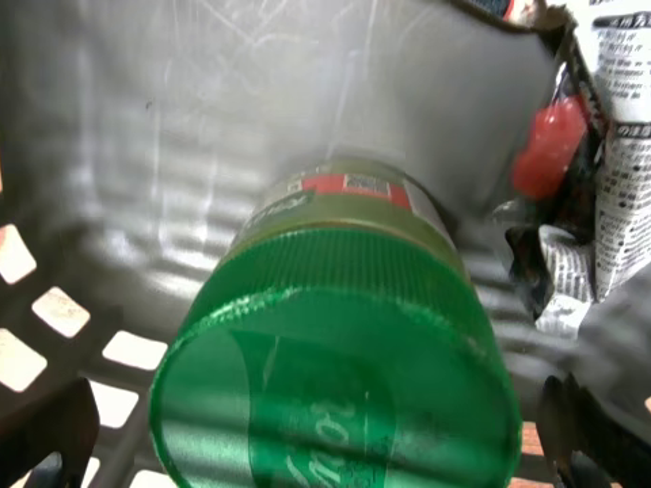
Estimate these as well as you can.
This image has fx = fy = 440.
The lateral move that lines the hand up with the printed barcode located at (360, 182) is 1.1 cm right.
